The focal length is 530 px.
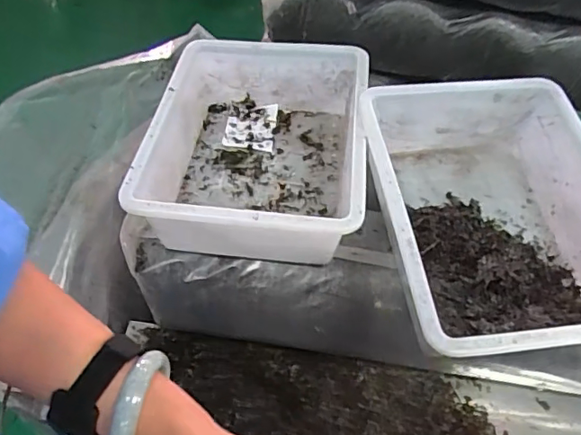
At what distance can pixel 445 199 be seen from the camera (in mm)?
754

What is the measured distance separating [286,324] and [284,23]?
818 millimetres

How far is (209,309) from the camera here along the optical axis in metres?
0.74

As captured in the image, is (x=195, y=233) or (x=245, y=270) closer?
(x=195, y=233)

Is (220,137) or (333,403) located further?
(220,137)

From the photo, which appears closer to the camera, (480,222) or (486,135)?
(480,222)

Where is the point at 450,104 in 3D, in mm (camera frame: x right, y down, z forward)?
(224, -159, 754)

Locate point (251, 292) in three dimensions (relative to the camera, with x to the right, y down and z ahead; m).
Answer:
(-0.052, 0.099, 0.703)

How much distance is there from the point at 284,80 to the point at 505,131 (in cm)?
34.5

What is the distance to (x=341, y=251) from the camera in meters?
0.70

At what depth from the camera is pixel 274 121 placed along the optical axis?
0.86 metres

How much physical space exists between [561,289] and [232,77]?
572 millimetres

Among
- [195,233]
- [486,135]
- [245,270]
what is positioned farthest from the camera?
[486,135]

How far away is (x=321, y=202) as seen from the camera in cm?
75.2

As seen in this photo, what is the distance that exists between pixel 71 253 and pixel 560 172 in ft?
2.35

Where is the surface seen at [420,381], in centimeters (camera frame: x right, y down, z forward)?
(18.8, 23.7, 77.7)

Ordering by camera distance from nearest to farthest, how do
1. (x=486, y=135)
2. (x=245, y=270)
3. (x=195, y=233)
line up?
1. (x=195, y=233)
2. (x=245, y=270)
3. (x=486, y=135)

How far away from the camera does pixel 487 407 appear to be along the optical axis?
77.3cm

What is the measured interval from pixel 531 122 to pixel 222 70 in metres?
0.48

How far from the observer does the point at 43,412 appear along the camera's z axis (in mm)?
793

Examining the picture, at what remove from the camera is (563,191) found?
723mm

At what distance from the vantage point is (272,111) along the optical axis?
2.870ft

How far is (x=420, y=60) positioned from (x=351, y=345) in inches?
32.12
